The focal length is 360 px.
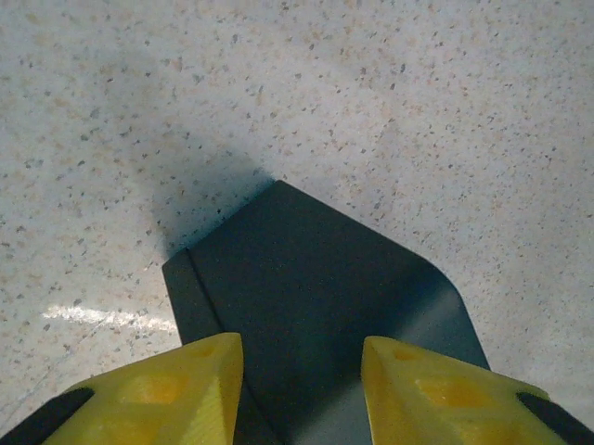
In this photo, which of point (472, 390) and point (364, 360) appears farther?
point (364, 360)

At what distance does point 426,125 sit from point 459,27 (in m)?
0.059

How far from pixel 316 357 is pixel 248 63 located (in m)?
0.138

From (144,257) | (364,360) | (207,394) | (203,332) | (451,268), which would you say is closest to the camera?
(207,394)

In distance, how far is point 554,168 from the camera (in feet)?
0.979

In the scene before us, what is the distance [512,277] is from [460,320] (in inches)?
10.46

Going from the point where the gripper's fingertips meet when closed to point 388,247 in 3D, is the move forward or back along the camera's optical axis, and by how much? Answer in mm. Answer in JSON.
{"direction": "forward", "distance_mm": 31}

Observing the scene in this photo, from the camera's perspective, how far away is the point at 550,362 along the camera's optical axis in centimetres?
42.1

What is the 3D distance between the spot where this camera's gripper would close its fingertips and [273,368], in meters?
0.017

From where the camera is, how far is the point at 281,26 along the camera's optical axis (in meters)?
0.174

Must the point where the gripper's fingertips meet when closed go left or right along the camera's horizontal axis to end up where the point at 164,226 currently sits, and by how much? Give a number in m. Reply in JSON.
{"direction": "left", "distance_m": 0.069}

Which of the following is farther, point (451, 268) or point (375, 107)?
point (451, 268)

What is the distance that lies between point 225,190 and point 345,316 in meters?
0.107

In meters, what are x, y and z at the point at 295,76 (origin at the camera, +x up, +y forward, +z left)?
(0.075, 0.185, 0.001)

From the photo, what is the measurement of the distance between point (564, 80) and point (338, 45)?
0.195 m

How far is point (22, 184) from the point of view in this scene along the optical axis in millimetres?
153

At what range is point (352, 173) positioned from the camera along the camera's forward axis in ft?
0.719

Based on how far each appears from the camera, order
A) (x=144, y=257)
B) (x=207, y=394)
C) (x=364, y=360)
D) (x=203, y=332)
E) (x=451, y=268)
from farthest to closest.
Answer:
1. (x=451, y=268)
2. (x=144, y=257)
3. (x=203, y=332)
4. (x=364, y=360)
5. (x=207, y=394)

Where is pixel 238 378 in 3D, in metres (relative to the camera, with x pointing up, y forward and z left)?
(-0.039, 0.089, 0.015)

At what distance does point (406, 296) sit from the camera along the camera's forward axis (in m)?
0.106

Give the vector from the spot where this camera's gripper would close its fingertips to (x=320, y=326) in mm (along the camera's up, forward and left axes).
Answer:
(2, 17, -6)

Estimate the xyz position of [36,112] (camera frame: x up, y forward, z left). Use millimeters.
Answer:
(45, 147, 107)

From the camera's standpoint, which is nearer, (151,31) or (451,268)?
(151,31)

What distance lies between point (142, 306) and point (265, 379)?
0.117m

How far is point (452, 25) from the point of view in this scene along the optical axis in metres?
0.212

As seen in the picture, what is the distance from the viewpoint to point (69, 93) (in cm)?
14.9

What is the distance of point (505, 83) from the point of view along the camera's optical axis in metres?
0.244
